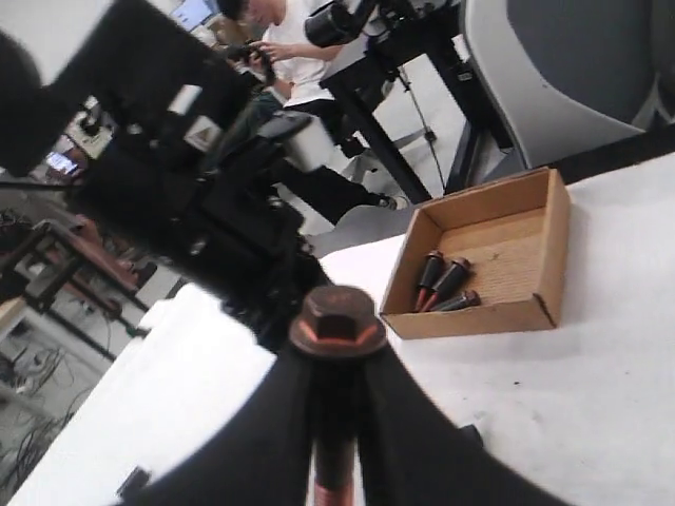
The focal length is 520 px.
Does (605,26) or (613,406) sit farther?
(605,26)

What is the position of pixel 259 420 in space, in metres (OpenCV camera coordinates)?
(-0.012, 0.029, 0.080)

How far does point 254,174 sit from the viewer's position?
27.8 centimetres

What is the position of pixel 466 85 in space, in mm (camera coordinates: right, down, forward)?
(604, -684, 2454)

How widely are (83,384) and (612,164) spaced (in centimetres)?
285.4

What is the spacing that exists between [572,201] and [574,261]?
0.080m

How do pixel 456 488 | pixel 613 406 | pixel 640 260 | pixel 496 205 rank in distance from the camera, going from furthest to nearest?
pixel 496 205 → pixel 640 260 → pixel 613 406 → pixel 456 488

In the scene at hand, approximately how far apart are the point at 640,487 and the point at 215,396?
17.63 inches

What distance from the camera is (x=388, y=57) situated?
5.012ft

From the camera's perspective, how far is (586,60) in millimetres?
536

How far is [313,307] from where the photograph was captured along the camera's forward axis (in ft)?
0.347

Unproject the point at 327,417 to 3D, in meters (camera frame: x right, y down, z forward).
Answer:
(-0.002, 0.039, 0.108)

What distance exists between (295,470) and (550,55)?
550mm

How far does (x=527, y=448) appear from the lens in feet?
1.130

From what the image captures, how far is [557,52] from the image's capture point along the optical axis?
529mm

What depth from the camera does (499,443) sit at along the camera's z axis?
35.8 cm

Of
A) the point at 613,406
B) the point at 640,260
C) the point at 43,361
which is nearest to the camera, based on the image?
the point at 613,406

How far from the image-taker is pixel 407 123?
284.5cm

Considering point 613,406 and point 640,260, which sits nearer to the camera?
point 613,406

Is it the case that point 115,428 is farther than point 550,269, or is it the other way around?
point 115,428

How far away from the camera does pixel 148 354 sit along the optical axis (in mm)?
799

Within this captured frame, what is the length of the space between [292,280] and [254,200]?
4.7 centimetres

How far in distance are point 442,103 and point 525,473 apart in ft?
9.177
